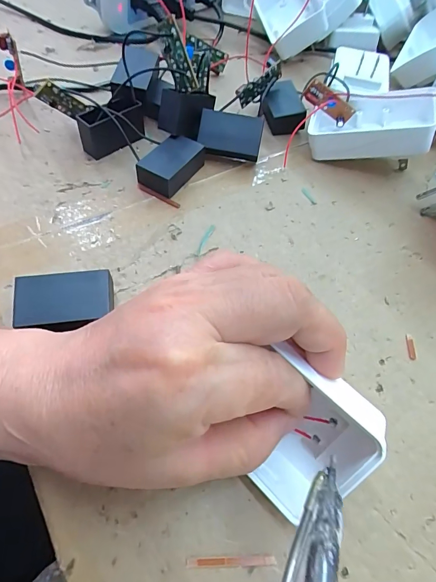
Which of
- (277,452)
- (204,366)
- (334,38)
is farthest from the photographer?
(334,38)

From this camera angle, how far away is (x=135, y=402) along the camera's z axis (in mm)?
108

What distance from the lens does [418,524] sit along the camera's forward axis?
162 mm

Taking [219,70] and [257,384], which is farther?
[219,70]

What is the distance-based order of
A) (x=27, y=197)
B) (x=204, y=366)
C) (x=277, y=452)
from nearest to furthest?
(x=204, y=366) → (x=277, y=452) → (x=27, y=197)

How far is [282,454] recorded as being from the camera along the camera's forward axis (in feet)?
0.54

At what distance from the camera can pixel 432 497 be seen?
16.9cm

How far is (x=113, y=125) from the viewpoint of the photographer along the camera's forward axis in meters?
0.26

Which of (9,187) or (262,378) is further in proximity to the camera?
(9,187)

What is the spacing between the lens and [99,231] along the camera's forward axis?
9.49 inches

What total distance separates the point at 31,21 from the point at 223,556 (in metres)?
0.51

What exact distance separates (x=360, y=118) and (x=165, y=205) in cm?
18.6

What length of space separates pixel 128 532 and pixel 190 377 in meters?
0.10

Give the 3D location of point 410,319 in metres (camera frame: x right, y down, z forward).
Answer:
(0.117, 0.017, 0.221)

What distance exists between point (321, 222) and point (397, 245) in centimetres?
5.5

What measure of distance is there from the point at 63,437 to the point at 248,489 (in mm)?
91

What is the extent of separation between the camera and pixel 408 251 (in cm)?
25.3

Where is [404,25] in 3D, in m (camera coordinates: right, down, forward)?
(0.200, -0.286, 0.390)

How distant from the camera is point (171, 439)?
11.2 cm

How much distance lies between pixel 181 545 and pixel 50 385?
89mm

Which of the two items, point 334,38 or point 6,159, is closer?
point 6,159

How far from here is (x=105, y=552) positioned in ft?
0.49

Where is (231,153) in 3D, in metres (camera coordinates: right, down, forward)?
(0.011, -0.106, 0.282)
